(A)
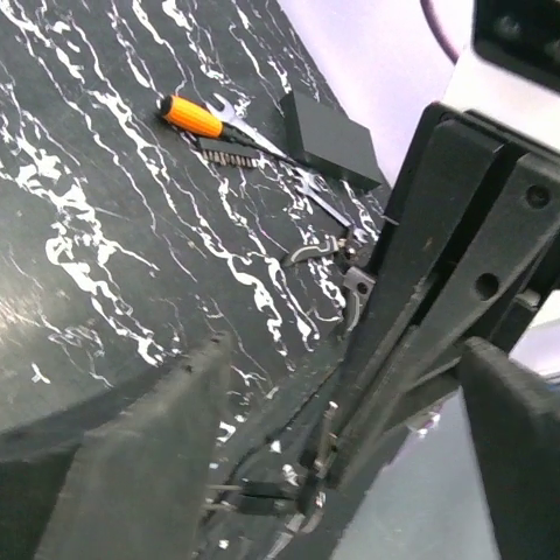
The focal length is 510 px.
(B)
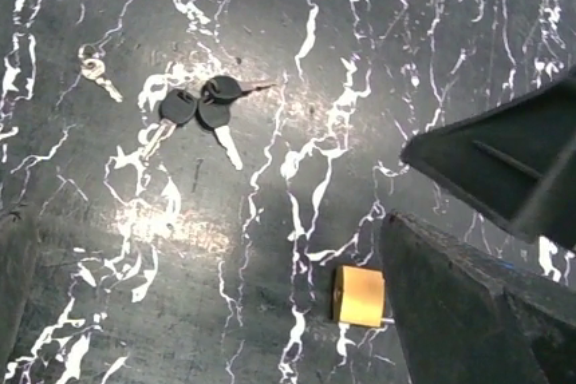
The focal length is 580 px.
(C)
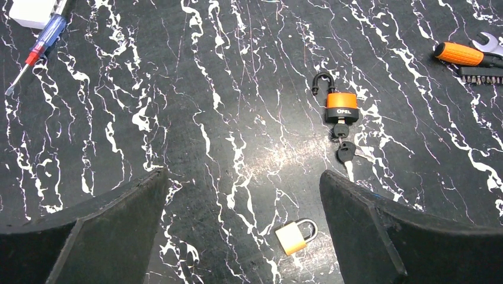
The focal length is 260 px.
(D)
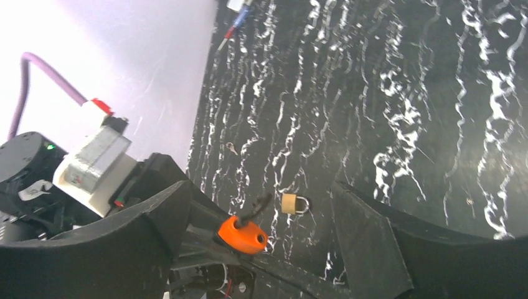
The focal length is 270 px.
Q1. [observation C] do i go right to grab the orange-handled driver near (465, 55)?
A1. Yep.

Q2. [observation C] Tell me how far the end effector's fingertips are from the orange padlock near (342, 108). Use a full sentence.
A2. The separation between the fingertips and the orange padlock near (342, 108) measures 0.280 m.

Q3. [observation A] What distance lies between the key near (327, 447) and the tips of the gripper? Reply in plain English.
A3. Straight-line range from the fingertips to the key near (327, 447): 0.036 m.

